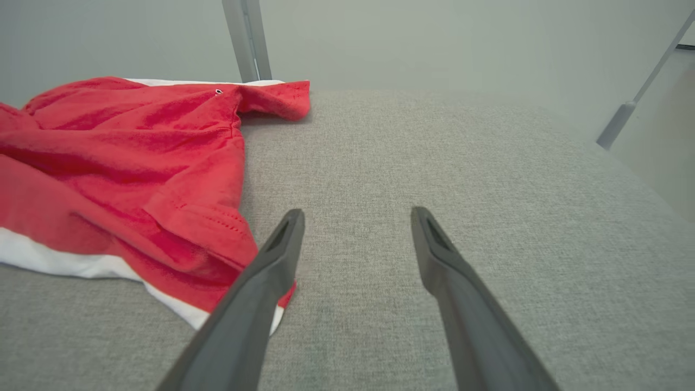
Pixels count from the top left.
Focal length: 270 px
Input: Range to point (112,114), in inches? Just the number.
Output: 8.9
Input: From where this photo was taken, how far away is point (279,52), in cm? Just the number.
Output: 62.0
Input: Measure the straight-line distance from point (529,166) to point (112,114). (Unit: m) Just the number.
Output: 0.371
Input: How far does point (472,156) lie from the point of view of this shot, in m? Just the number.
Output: 0.245
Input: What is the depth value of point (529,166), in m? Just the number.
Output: 0.240
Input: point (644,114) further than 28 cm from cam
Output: Yes.
